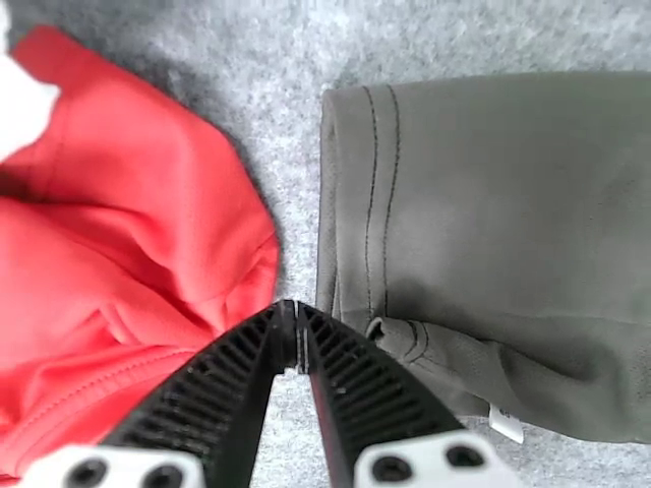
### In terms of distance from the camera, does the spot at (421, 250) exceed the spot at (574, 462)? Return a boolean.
false

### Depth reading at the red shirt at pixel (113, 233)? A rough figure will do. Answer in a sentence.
From the viewpoint of this photo, the red shirt at pixel (113, 233) is 6 in away.

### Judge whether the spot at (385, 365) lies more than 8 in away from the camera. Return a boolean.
false

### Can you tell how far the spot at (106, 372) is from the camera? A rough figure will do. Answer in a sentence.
The z-distance from the camera to the spot at (106, 372) is 7 in.

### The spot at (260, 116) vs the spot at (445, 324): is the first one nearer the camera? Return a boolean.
true

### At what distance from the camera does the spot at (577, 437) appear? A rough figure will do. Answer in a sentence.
The range from the camera to the spot at (577, 437) is 7 in.

